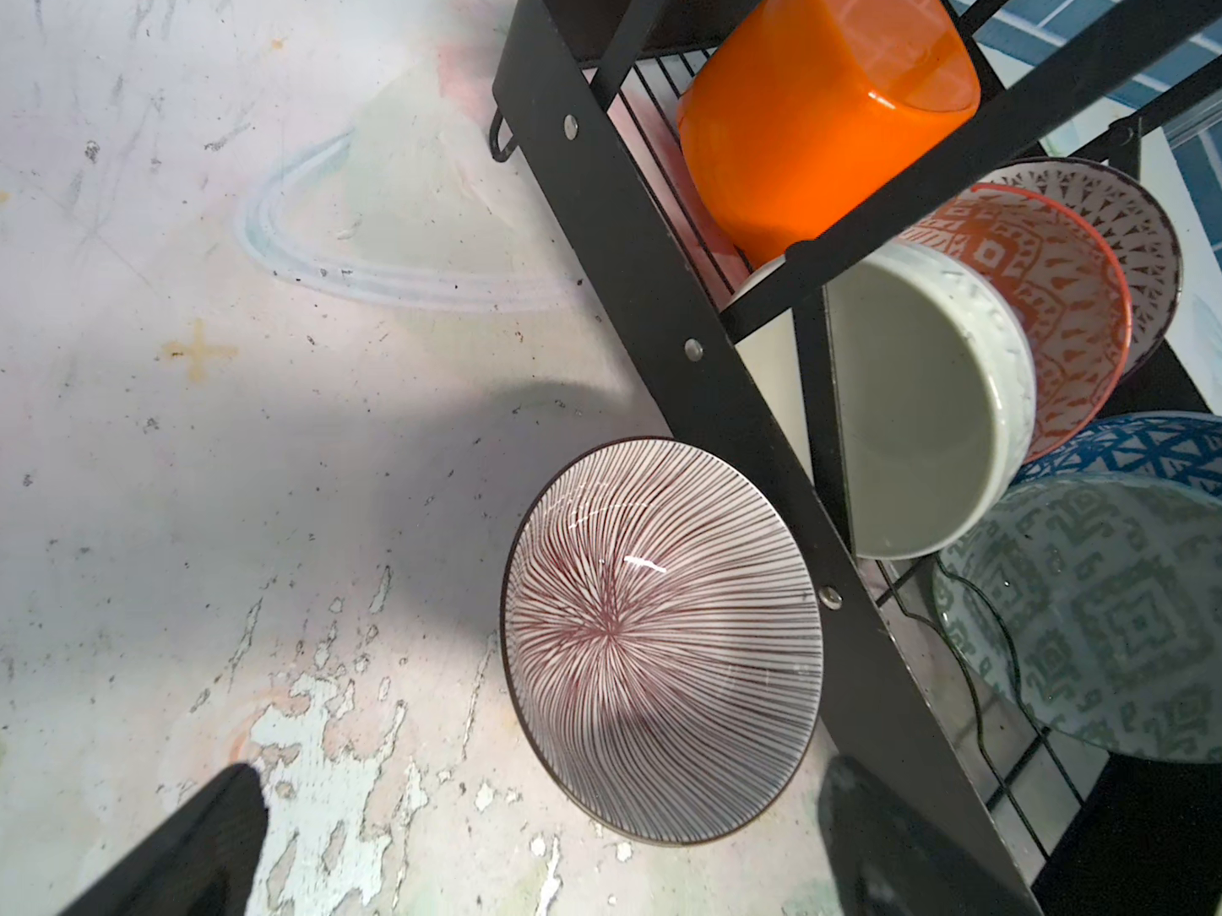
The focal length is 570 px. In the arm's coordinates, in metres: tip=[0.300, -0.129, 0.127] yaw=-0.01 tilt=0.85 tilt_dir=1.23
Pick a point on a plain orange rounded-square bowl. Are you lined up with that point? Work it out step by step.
Plain orange rounded-square bowl: at (836, 87)
Where the gripper would land, going straight down: (410, 721)
Gap right in the picture ≈ 0.123 m
Gap up in the picture ≈ 0.201 m
Picture right, in the arm's axes = (cos(yaw), sin(yaw)) = (cos(-0.01), sin(-0.01)) = (1.000, -0.010)
Picture up, in the arm's axes = (-sin(yaw), cos(yaw)) = (0.010, 1.000)
Move = gap right * picture right + gap up * picture up = 0.123 * (1.000, -0.010) + 0.201 * (0.010, 1.000) = (0.125, 0.200) m
Goal = tip + move = (0.300, -0.129) + (0.125, 0.200) = (0.425, 0.071) m
Length of the move = sqrt(0.125^2 + 0.200^2) = 0.236 m
Lined up (within 0.02 m)? 0.236 >= 0.02, so no
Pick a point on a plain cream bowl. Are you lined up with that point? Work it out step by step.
Plain cream bowl: at (931, 348)
Where the gripper would land, going straight down: (410, 721)
Gap right in the picture ≈ 0.131 m
Gap up in the picture ≈ 0.100 m
Picture right, in the arm's axes = (cos(yaw), sin(yaw)) = (cos(-0.01), sin(-0.01)) = (1.000, -0.010)
Picture up, in the arm's axes = (-sin(yaw), cos(yaw)) = (0.010, 1.000)
Move = gap right * picture right + gap up * picture up = 0.131 * (1.000, -0.010) + 0.100 * (0.010, 1.000) = (0.132, 0.099) m
Goal = tip + move = (0.300, -0.129) + (0.132, 0.099) = (0.432, -0.030) m
Length of the move = sqrt(0.132^2 + 0.099^2) = 0.165 m
Lined up (within 0.02 m)? 0.165 >= 0.02, so no
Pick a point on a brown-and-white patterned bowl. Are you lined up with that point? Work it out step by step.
Brown-and-white patterned bowl: at (661, 622)
Where the gripper would land, going straight down: (410, 721)
Gap right in the picture ≈ 0.094 m
Gap up in the picture ≈ 0.030 m
Picture right, in the arm's axes = (cos(yaw), sin(yaw)) = (cos(-0.01), sin(-0.01)) = (1.000, -0.010)
Picture up, in the arm's axes = (-sin(yaw), cos(yaw)) = (0.010, 1.000)
Move = gap right * picture right + gap up * picture up = 0.094 * (1.000, -0.010) + 0.030 * (0.010, 1.000) = (0.094, 0.029) m
Goal = tip + move = (0.300, -0.129) + (0.094, 0.029) = (0.394, -0.100) m
Length of the move = sqrt(0.094^2 + 0.029^2) = 0.098 m
Lined up (within 0.02 m)? 0.098 >= 0.02, so no
